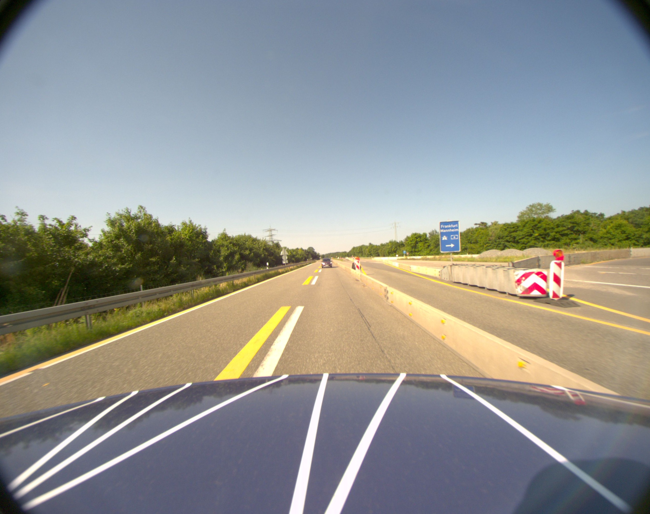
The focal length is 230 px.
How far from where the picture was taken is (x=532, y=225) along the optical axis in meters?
49.0

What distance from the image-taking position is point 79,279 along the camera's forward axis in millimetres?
8942

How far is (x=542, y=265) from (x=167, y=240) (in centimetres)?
2396

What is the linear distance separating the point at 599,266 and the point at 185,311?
25141mm

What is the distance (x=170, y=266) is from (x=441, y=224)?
16689 millimetres

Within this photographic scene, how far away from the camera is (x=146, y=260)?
12.5 m

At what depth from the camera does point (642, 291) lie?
7.39 m

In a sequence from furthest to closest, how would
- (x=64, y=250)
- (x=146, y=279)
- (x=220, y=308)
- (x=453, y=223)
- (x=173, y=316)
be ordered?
(x=453, y=223) → (x=146, y=279) → (x=64, y=250) → (x=220, y=308) → (x=173, y=316)

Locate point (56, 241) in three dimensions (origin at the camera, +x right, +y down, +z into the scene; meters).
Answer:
(-11.29, -0.77, 9.55)

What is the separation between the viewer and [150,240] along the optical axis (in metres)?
13.0

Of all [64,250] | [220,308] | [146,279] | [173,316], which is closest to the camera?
[173,316]

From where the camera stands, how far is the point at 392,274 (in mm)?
18316

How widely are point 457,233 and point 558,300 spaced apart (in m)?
9.31

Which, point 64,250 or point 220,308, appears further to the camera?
point 64,250

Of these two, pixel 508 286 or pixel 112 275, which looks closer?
pixel 508 286

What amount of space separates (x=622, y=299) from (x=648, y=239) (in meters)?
55.6

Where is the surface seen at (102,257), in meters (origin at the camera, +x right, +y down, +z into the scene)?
(-9.27, -0.07, 9.44)

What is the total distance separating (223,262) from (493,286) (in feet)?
64.1

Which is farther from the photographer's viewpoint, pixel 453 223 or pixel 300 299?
pixel 453 223

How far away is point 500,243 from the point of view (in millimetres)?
53886

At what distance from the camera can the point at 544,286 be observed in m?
6.66

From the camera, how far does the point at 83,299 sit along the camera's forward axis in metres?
8.88

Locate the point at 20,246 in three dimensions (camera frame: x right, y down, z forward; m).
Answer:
(-10.40, -0.46, 7.76)
